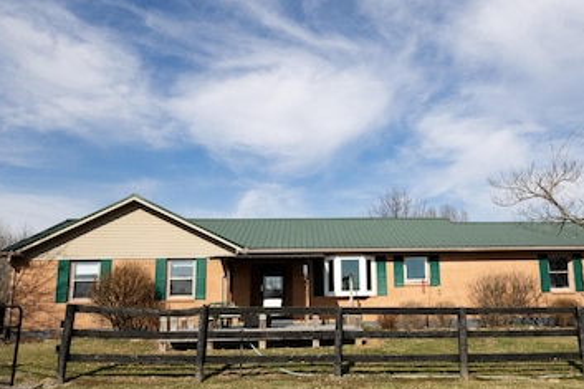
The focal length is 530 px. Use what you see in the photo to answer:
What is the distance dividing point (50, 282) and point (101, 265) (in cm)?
195

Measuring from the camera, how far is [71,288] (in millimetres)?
21091

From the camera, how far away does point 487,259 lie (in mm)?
21580

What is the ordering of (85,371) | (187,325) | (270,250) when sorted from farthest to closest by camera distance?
(270,250), (187,325), (85,371)

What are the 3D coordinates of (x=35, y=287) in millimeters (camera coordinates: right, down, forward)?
(-9552, 3584, 21186)

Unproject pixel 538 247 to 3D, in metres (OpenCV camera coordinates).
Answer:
(10.46, 2.27, 21.20)

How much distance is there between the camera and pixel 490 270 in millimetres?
21388

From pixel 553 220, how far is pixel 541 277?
2.60 metres

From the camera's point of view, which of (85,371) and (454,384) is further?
(85,371)

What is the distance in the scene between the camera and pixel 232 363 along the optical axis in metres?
9.82

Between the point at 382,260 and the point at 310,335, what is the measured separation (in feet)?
35.3

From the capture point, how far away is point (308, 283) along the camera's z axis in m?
21.9

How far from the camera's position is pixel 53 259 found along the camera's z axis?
21.4 m

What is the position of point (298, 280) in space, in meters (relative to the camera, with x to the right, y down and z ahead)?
(0.35, 3.76, 22.71)

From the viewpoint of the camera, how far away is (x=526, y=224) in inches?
965

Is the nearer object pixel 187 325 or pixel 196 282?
pixel 187 325

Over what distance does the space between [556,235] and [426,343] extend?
10967 millimetres

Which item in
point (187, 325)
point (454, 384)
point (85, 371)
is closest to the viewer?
point (454, 384)

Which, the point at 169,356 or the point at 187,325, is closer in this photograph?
the point at 169,356

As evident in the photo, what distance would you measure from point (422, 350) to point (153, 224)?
39.9 ft

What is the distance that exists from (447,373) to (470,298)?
40.0 feet

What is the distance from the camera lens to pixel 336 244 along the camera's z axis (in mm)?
22069

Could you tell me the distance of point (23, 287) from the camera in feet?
69.7
